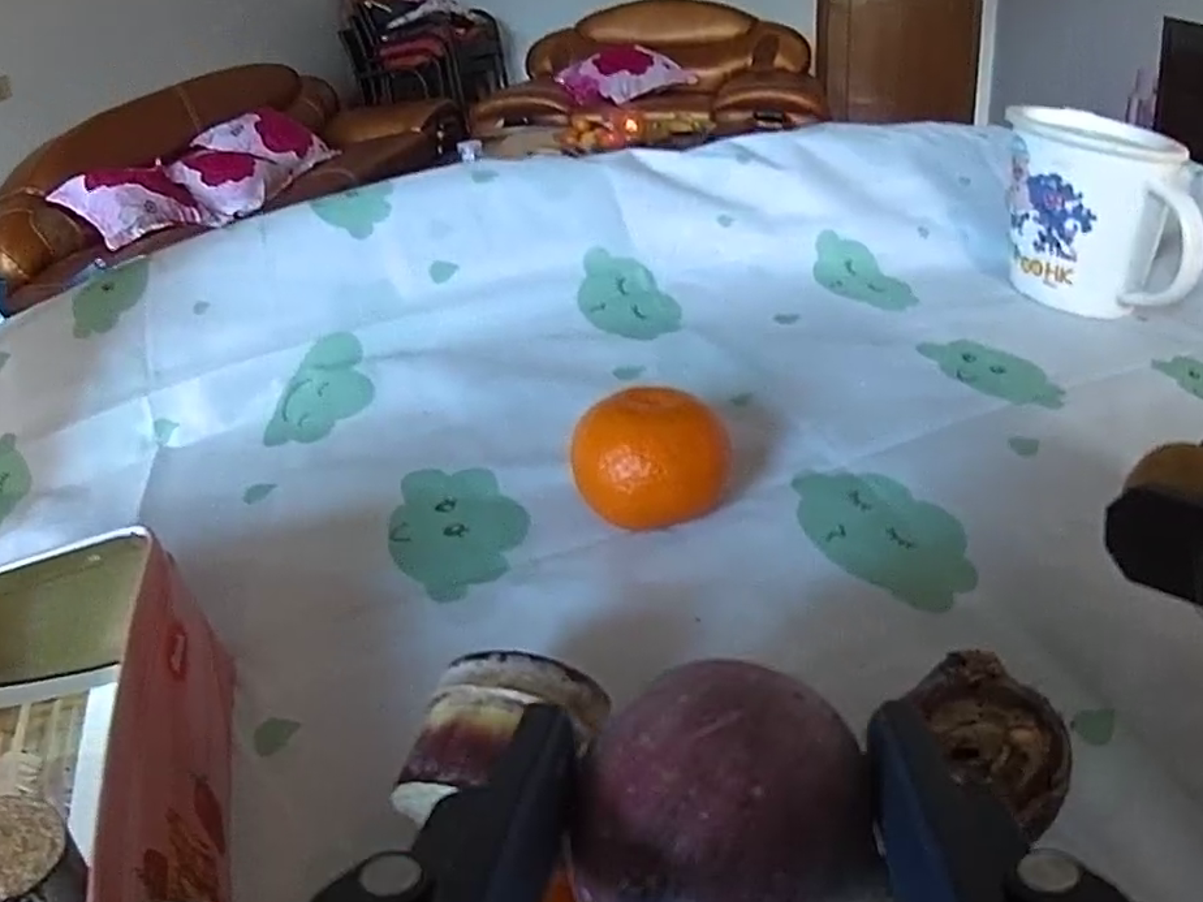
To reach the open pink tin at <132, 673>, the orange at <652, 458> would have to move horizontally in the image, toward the left.
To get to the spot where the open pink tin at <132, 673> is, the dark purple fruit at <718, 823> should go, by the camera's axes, 0.121 meters to the left, 0.006 meters up and 0.036 meters forward.
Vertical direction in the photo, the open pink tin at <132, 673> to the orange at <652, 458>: up.
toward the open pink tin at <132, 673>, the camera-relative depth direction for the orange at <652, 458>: closer
